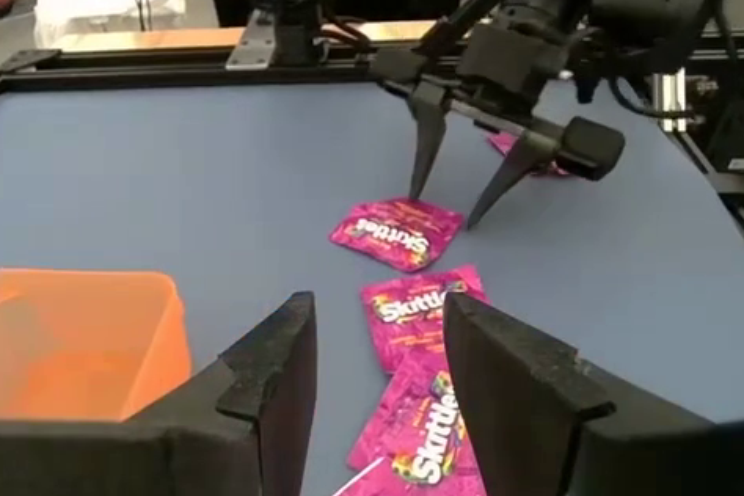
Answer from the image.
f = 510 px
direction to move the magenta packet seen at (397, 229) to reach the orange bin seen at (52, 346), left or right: left
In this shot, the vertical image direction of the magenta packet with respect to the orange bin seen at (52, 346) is up.
